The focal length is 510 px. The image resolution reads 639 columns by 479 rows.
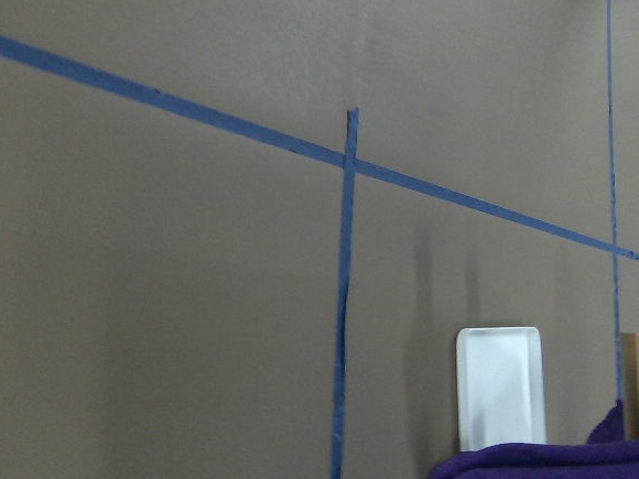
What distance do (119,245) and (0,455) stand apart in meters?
0.106

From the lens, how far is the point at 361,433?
0.342 meters

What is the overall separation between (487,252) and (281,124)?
0.224 m

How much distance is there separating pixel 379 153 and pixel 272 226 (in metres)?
0.110

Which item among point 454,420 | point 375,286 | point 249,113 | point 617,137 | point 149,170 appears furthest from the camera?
point 617,137

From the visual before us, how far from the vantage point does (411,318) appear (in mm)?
381

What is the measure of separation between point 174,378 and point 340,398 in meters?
0.115

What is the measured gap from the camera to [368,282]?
35.9cm

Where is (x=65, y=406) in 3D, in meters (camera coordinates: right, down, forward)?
(-0.119, 0.078, 0.239)

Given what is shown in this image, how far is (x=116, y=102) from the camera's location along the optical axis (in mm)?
265

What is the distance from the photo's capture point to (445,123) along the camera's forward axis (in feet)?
1.397

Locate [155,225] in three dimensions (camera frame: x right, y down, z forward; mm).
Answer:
(-87, -8, 272)

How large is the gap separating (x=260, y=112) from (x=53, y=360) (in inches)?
7.06

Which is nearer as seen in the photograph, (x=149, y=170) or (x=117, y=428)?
(x=117, y=428)

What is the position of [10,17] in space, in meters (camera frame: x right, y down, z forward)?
(-0.144, -0.103, 0.239)

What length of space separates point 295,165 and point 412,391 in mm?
185

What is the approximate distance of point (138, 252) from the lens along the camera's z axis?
0.266 meters

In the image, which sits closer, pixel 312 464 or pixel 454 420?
pixel 312 464

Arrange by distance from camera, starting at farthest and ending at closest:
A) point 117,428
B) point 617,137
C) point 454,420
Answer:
point 617,137 > point 454,420 > point 117,428

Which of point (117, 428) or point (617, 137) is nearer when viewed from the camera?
point (117, 428)

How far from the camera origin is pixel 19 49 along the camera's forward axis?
9.47 inches

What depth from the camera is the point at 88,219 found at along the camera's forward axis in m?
0.253

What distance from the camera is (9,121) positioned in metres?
0.236
